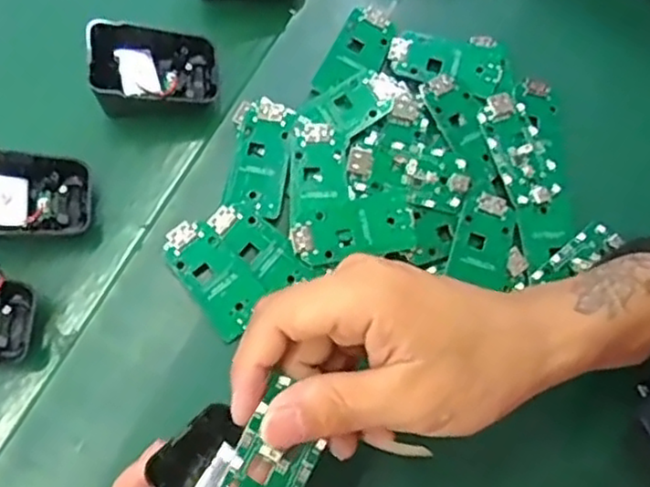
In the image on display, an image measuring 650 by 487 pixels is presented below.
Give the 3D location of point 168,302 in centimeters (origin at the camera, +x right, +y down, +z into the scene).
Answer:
(-8.0, 3.0, 34.8)

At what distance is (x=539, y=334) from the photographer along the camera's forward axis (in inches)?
10.86

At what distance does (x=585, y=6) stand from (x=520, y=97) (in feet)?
0.290

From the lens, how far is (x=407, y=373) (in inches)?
10.00

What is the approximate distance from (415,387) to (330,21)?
24.4cm

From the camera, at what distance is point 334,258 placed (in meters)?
0.353

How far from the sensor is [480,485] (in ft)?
1.135

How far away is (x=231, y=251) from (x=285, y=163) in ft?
0.184

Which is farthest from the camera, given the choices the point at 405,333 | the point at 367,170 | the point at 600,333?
the point at 367,170

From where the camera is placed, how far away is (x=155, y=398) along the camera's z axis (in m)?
0.336

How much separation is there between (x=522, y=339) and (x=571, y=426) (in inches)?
4.07

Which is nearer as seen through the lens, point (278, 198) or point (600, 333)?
point (600, 333)

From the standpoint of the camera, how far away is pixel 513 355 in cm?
26.6

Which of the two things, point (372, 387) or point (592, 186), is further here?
point (592, 186)

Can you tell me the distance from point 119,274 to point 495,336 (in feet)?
0.646

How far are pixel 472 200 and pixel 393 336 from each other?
0.461ft

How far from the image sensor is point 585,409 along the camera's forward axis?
0.345 meters

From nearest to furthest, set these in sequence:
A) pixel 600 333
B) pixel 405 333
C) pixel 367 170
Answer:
pixel 405 333, pixel 600 333, pixel 367 170

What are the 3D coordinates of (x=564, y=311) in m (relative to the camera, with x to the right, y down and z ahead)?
(0.098, 0.028, 0.284)

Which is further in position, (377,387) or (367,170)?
(367,170)

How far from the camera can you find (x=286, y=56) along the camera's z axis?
0.403 metres

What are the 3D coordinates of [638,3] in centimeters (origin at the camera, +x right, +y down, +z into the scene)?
(19.3, -14.9, 43.5)

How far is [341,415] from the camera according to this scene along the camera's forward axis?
25.1 cm
